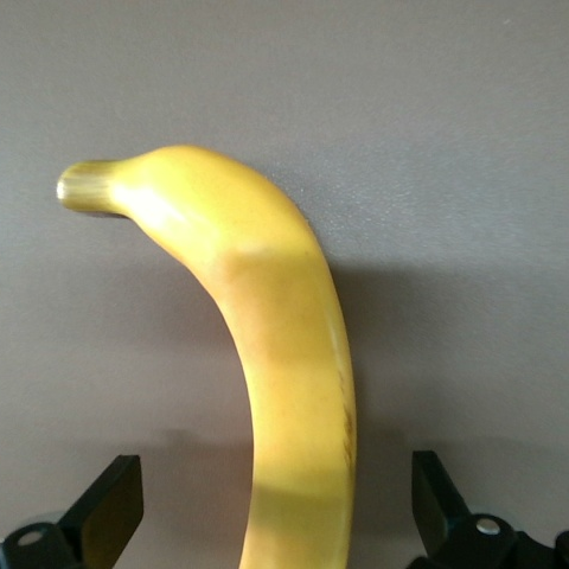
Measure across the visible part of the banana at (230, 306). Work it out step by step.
Real size ≈ 13.0 cm
Opposite edges: (154, 152), (348, 545)
Size in the image = √((348 − 154)² + (545 − 152)²) = 438 px
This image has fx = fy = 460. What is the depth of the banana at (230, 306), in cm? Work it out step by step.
Depth = focal length × real size / size in the image = 460 × 13.0 / 438 = 13.7 cm
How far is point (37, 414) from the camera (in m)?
0.18
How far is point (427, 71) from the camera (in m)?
0.15
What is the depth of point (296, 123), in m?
0.16
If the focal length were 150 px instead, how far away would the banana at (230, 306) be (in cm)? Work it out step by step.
Depth = focal length × real size / size in the image = 150 × 13.0 / 438 = 4.5 cm
